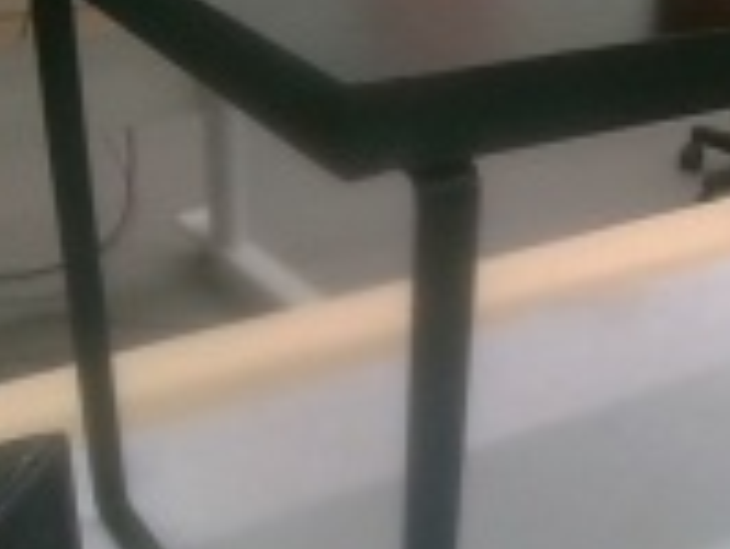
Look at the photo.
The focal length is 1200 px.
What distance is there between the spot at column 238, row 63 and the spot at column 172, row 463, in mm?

177 millimeters

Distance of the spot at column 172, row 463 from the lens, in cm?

34.9 centimeters

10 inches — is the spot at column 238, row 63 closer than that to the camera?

yep

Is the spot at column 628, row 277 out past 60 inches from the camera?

nope

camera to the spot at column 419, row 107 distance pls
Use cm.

17.9 centimeters

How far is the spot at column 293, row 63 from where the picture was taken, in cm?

18.4 centimeters

